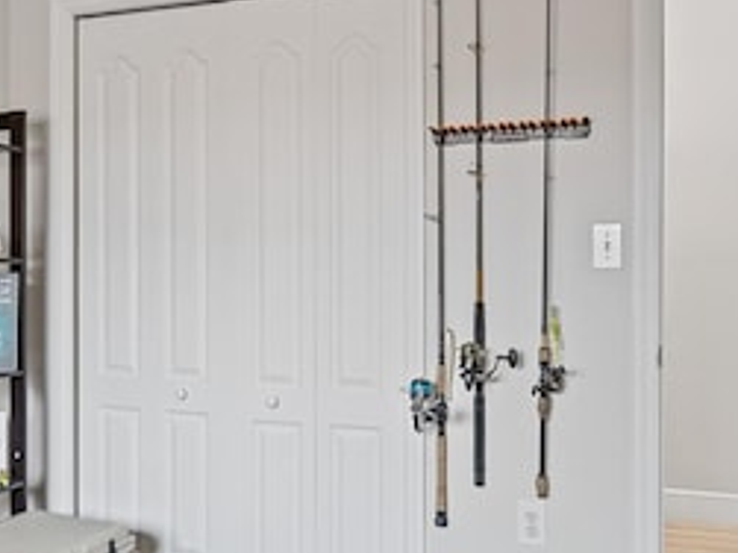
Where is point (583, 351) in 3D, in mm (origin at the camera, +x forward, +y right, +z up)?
(2512, 586, -208)

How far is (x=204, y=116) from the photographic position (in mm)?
2945

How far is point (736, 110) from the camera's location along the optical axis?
4162 mm

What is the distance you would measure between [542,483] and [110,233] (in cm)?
164

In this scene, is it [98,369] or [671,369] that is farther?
[671,369]

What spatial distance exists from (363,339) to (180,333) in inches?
25.6

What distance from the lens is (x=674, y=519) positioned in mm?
4213

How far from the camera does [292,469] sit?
2851 millimetres

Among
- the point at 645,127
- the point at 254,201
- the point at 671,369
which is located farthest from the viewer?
the point at 671,369

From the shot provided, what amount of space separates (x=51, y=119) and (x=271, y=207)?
0.90 meters

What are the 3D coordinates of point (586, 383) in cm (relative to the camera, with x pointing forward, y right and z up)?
(251, 59, -30)

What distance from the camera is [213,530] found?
295 cm

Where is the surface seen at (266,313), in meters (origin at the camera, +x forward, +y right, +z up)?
(2.87, -0.33, -0.12)

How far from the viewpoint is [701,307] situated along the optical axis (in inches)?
166

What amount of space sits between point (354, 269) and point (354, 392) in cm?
38

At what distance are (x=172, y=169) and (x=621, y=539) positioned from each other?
1.79 meters

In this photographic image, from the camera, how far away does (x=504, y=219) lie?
2.58 meters

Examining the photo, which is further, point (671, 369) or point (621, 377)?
point (671, 369)

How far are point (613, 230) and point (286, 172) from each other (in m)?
1.01

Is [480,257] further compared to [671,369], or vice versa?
[671,369]

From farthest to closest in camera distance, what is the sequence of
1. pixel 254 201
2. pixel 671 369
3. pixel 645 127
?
pixel 671 369 → pixel 254 201 → pixel 645 127

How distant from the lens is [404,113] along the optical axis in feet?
8.83

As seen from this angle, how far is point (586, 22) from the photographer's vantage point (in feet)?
8.25
